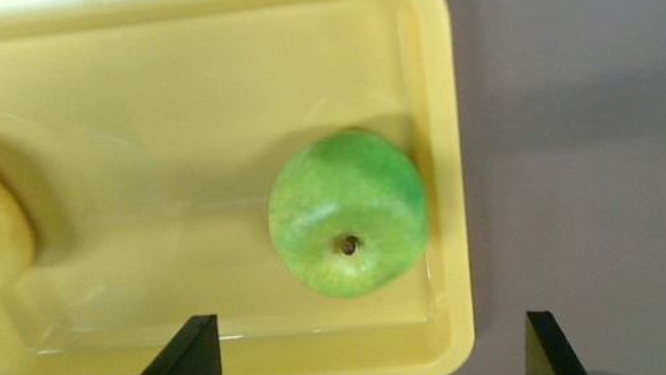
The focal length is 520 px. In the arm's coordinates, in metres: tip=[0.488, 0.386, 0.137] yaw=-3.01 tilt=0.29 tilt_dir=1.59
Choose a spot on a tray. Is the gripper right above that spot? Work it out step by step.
Tray: at (145, 105)
Going straight down, the gripper lands at: (386, 201)
Offset right in the image ≈ -0.136 m
Offset up in the image ≈ 0.024 m
Image right, in the arm's axes = (cos(yaw), sin(yaw)) = (cos(-3.01), sin(-3.01)) = (-0.991, -0.131)
Image up, in the arm's axes = (-sin(yaw), cos(yaw)) = (0.131, -0.991)
Move = offset right × image right + offset up × image up = -0.136 × (-0.991, -0.131) + 0.024 × (0.131, -0.991) = (0.138, -0.006) m
Target = tip + move = (0.488, 0.386) + (0.138, -0.006) = (0.626, 0.380) m
Length of the move = √(0.138² + (-0.006)²) = 0.138 m
Lined up (within 0.02 m)? 0.138 ≥ 0.02, so no
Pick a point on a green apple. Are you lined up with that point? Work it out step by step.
Green apple: at (348, 222)
Going straight down, the gripper lands at: (386, 201)
Offset right in the image ≈ -0.017 m
Offset up in the image ≈ -0.008 m
Image right, in the arm's axes = (cos(yaw), sin(yaw)) = (cos(-3.01), sin(-3.01)) = (-0.991, -0.131)
Image up, in the arm's axes = (-sin(yaw), cos(yaw)) = (0.131, -0.991)
Move = offset right × image right + offset up × image up = -0.017 × (-0.991, -0.131) + (-0.008) × (0.131, -0.991) = (0.016, 0.010) m
Target = tip + move = (0.488, 0.386) + (0.016, 0.010) = (0.504, 0.396) m
Length of the move = √(0.016² + 0.010²) = 0.019 m
Lined up (within 0.02 m)? 0.019 < 0.02, so yes
